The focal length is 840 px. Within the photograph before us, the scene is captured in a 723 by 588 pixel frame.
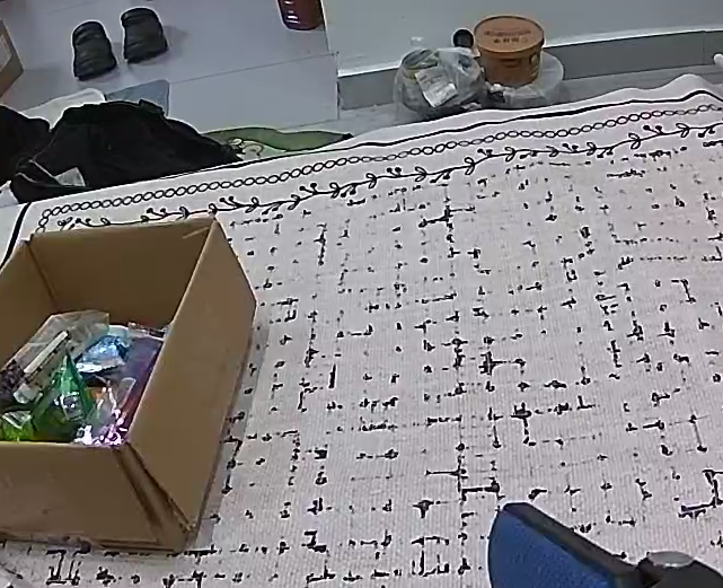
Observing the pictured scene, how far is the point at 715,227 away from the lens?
1.914ft

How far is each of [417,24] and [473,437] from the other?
4.383 ft

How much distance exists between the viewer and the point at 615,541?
0.42 meters

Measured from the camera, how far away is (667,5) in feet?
5.26

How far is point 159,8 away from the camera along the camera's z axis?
2407 millimetres

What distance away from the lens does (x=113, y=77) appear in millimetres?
2098

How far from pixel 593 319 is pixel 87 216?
1.559 ft

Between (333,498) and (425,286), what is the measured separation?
7.44 inches

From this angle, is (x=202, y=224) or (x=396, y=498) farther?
(x=202, y=224)

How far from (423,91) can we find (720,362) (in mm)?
1135

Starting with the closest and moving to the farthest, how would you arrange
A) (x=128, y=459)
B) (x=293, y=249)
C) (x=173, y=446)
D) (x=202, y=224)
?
(x=128, y=459)
(x=173, y=446)
(x=202, y=224)
(x=293, y=249)

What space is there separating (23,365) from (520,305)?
339 millimetres

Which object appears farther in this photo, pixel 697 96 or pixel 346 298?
pixel 697 96

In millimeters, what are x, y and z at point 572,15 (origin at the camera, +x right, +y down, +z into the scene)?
(449, -566, 1638)

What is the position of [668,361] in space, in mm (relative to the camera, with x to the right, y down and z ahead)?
(194, 41, 504)

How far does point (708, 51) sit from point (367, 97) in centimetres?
75.3

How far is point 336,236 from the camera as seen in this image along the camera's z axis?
26.51 inches

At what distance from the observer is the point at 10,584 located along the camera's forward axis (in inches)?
17.70

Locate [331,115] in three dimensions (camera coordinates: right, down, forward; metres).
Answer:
(-0.059, -0.375, 1.752)

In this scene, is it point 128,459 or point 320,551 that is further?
point 320,551

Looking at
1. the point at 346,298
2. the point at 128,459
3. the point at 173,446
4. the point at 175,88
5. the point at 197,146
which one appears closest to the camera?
the point at 128,459

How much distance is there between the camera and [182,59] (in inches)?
82.33

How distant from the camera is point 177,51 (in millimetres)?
2148
